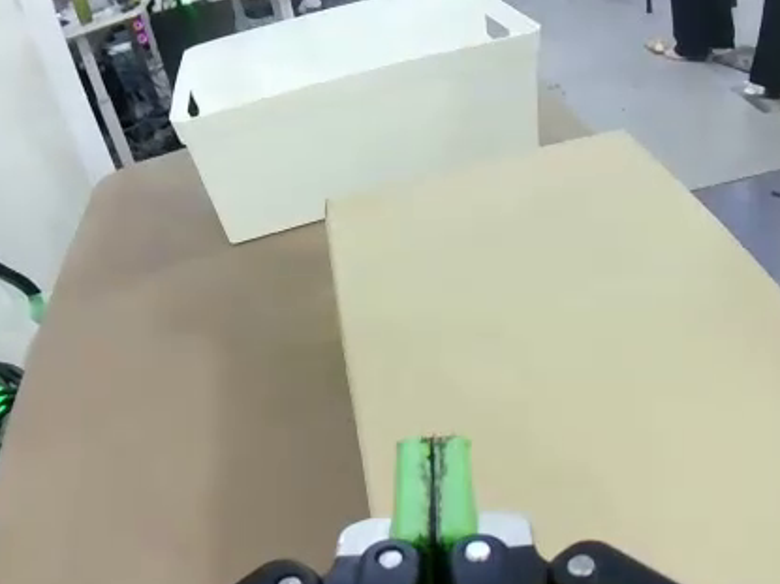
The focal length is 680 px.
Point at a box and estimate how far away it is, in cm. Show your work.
Position in the image: (405, 87)
Endpoints: (193, 151), (535, 51)
Span in the image = sqrt((535 - 193)**2 + (151 - 51)**2) = 356 px
Physical span ~ 32.9 cm
Distance from the camera = focal length * physical span / span in the image = 680 * 32.9 / 356 = 62.8 cm
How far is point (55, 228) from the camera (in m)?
1.87
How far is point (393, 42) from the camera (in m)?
0.80
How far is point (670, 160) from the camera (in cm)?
246.5
